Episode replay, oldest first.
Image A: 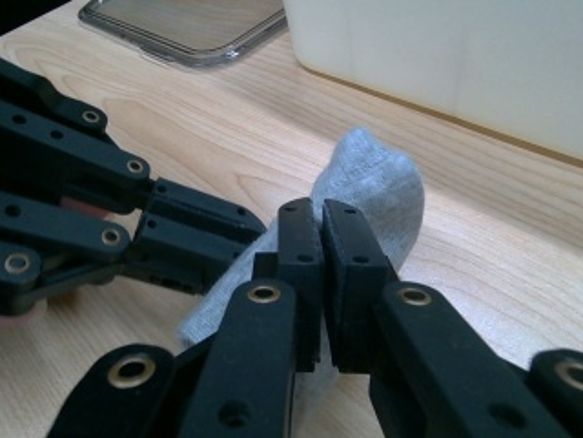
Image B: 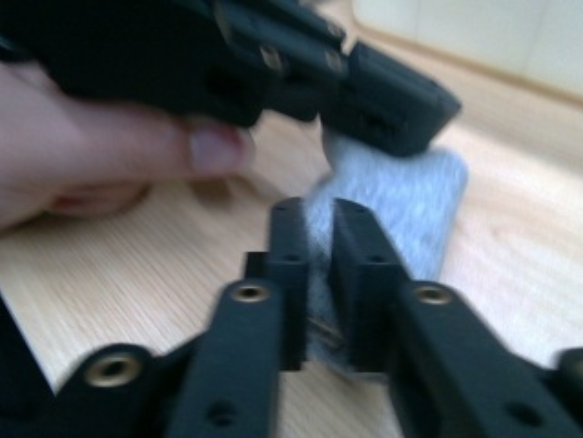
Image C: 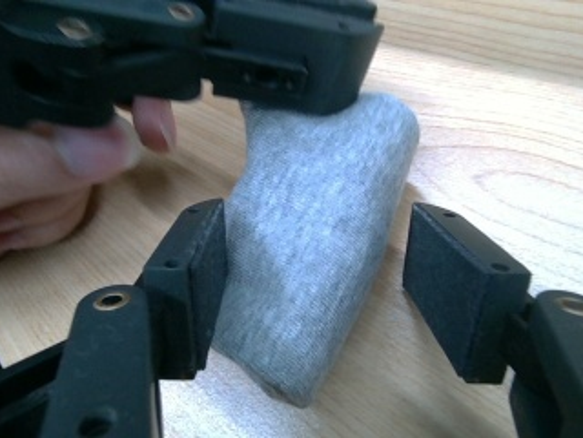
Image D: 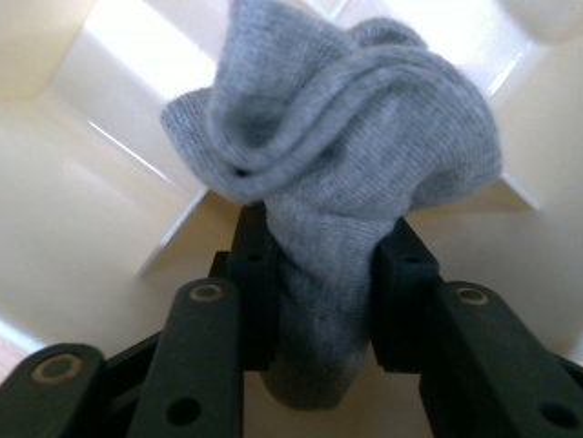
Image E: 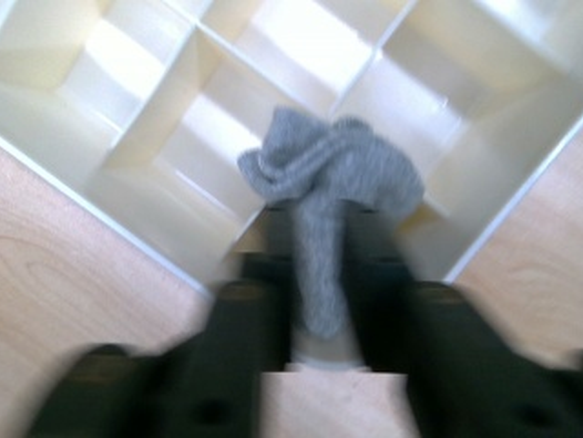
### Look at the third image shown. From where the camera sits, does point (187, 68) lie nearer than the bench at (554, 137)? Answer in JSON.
{"result": true}

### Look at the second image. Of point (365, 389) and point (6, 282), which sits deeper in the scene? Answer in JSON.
{"result": "point (6, 282)"}

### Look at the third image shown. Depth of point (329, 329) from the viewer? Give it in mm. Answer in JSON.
{"result_mm": 84}

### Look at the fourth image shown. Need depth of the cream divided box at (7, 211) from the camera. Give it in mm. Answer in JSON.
{"result_mm": 127}

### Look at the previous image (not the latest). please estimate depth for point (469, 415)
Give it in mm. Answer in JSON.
{"result_mm": 60}

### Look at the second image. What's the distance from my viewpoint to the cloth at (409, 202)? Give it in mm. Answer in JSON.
{"result_mm": 103}

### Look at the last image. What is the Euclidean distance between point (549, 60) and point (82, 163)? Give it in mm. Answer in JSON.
{"result_mm": 168}

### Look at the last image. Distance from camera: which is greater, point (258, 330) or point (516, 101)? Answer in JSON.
{"result": "point (516, 101)"}

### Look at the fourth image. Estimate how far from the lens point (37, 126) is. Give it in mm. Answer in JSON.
{"result_mm": 115}

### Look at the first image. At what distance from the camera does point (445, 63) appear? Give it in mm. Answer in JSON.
{"result_mm": 169}

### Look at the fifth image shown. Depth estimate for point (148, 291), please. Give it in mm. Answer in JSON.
{"result_mm": 204}

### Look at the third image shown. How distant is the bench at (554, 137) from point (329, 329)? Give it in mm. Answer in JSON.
{"result_mm": 89}

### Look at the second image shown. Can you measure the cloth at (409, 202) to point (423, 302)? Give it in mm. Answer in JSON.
{"result_mm": 40}

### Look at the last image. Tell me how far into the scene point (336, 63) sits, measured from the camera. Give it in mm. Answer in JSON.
{"result_mm": 184}

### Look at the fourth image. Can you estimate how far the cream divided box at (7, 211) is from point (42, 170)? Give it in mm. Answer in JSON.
{"result_mm": 19}

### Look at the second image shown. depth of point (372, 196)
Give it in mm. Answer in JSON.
{"result_mm": 102}

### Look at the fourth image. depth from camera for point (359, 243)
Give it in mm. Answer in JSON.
{"result_mm": 83}

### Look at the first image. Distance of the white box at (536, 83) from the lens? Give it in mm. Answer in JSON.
{"result_mm": 149}

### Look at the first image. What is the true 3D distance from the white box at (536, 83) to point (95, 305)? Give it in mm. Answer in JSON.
{"result_mm": 190}

